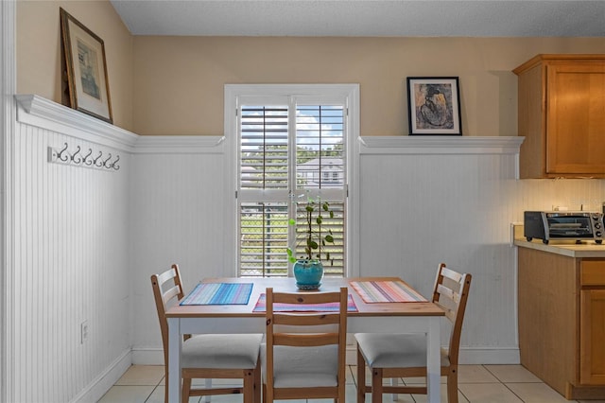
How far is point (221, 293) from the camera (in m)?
2.475
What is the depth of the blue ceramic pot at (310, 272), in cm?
258.4
